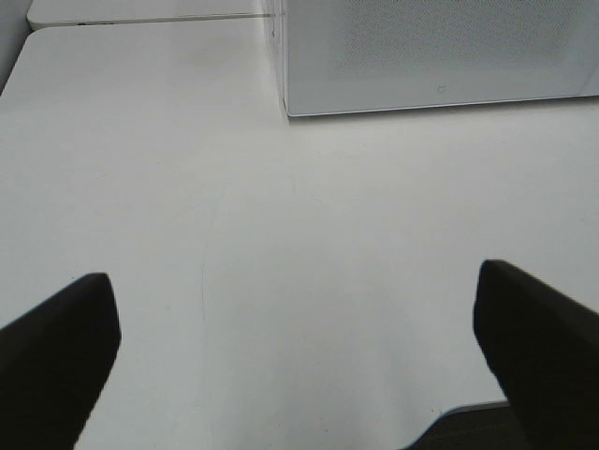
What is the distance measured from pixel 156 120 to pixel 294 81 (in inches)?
6.95

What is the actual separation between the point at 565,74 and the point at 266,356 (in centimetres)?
46.3

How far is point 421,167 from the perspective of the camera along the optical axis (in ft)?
1.66

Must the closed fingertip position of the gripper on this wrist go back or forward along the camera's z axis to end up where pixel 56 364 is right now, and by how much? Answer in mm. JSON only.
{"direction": "back", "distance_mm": 28}

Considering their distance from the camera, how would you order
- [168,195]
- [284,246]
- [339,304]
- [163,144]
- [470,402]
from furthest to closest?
[163,144], [168,195], [284,246], [339,304], [470,402]

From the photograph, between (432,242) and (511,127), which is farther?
(511,127)

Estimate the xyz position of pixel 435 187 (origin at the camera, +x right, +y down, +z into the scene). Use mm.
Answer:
(145, -17, 486)

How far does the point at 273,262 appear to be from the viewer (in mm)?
428

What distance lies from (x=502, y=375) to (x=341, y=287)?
0.990 ft

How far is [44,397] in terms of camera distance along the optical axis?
0.09 metres

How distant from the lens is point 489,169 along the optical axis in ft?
1.65

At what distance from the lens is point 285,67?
1.600ft

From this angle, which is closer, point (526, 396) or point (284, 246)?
point (526, 396)

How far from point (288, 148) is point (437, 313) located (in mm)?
240

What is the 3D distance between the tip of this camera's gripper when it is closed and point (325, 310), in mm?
284

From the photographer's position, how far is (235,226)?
17.87 inches

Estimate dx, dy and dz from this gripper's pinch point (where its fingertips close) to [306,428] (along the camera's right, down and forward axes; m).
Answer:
(0.007, 0.131, 0.217)

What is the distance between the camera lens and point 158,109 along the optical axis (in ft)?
1.86

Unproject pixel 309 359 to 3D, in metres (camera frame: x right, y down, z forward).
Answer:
(0.009, 0.124, 0.370)

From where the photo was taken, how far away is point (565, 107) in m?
0.57

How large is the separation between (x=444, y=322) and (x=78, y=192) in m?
0.38

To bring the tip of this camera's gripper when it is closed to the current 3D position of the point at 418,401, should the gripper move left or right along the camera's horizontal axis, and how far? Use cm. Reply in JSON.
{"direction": "right", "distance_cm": 9.1}

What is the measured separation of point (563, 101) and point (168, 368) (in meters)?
0.54

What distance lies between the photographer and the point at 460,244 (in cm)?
44.0

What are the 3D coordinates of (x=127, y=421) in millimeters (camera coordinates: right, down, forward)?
(-124, 158, 341)

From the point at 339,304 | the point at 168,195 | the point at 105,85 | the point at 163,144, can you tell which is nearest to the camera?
the point at 339,304

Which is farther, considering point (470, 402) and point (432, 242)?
point (432, 242)
